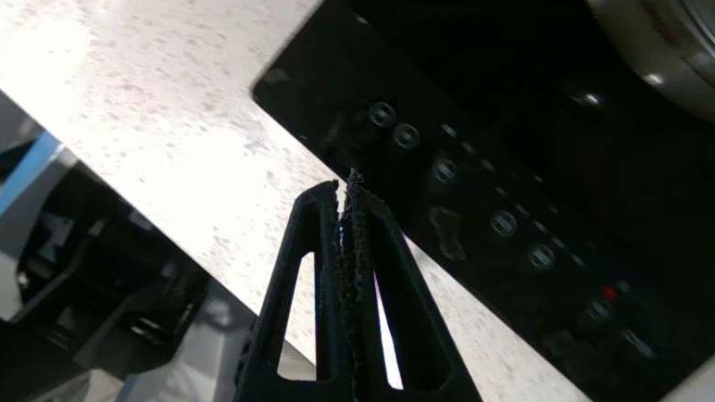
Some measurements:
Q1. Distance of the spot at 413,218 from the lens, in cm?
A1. Roughly 36.4 centimetres from the viewpoint.

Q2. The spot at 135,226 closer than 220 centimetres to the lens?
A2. Yep

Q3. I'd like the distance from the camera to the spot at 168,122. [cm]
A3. About 36.2 centimetres.

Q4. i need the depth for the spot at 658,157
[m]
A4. I'd say 0.354 metres.

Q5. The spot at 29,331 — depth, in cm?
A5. 81.8 centimetres or so.

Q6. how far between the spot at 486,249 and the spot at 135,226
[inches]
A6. approx 31.2 inches

